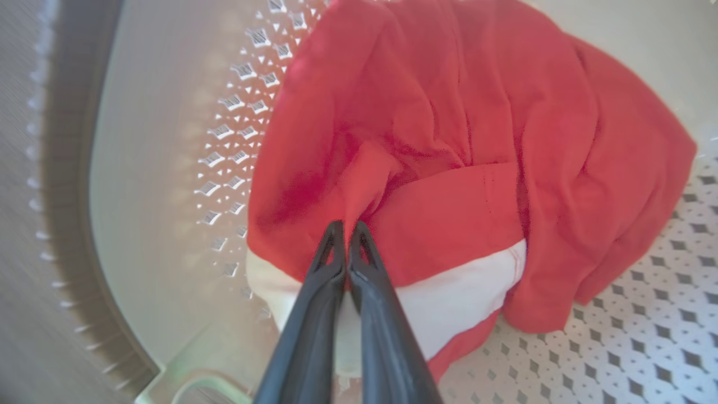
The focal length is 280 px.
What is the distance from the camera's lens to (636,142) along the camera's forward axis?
120 mm

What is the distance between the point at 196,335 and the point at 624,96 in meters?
0.211

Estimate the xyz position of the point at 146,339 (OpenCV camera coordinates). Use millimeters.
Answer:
(-75, 52, 95)

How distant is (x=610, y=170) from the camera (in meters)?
0.123

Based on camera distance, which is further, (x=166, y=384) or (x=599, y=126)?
(x=599, y=126)

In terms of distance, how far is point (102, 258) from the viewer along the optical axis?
0.082 m

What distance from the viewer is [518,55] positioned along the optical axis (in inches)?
4.66

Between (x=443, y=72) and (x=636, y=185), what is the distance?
0.103 meters

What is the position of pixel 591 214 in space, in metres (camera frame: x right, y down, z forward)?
(0.108, 0.009, 0.124)

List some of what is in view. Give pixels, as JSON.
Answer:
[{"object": "white panel", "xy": [455, 292]}]

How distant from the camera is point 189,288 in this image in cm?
11.0

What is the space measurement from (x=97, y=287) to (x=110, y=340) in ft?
0.065

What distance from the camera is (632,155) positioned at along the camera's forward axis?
121mm

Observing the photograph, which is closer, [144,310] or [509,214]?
[144,310]

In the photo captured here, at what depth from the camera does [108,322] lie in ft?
0.284

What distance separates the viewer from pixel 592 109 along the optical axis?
0.383 feet

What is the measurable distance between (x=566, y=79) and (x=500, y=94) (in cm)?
2.8

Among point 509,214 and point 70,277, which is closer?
point 70,277
